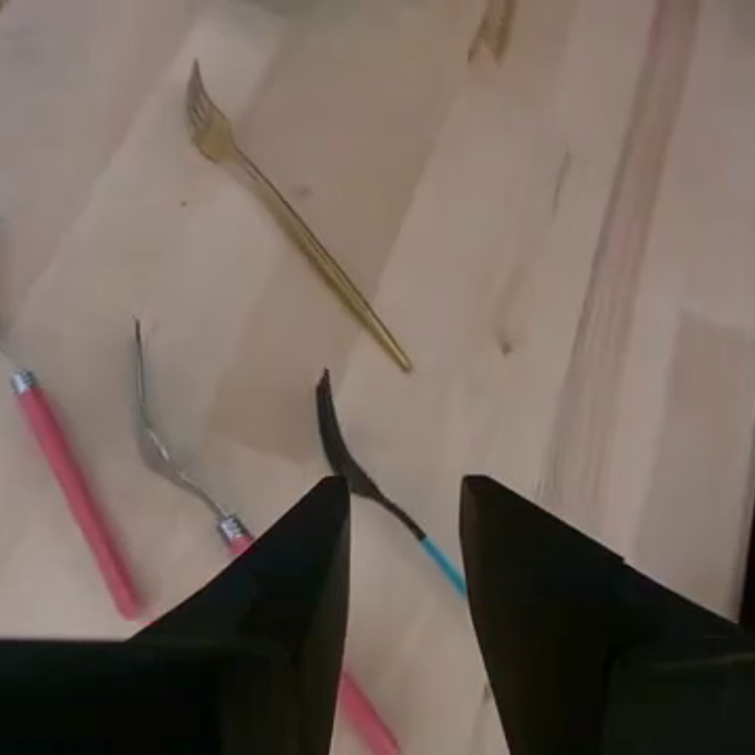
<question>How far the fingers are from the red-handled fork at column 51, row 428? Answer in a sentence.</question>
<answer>Measured at the fingertips, my distance to the red-handled fork at column 51, row 428 is 19.4 centimeters.</answer>
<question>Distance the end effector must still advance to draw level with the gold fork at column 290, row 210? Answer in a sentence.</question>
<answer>Along the tool axis, the gold fork at column 290, row 210 sits beyond the tool tip by 23.4 centimeters.</answer>
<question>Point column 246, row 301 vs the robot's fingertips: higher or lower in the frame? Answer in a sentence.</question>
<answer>In the frame, point column 246, row 301 appears higher than the robot's fingertips.</answer>
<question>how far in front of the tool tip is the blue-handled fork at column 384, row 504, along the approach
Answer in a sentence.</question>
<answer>Ignoring sideways offset, the blue-handled fork at column 384, row 504 is ahead of the fingertips along the gripper's axis by 14.7 centimeters.</answer>
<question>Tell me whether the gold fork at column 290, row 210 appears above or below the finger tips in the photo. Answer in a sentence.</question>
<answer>In the photo, the gold fork at column 290, row 210 is above the finger tips.</answer>
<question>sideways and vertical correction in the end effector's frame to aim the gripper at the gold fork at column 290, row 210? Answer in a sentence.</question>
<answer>Move the gripper 3.4 centimeters to the left and 2.3 centimeters up.</answer>
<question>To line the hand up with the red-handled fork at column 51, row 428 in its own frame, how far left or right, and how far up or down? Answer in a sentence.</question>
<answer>The gripper should go 12.2 centimeters to the left and 5.0 centimeters down.</answer>
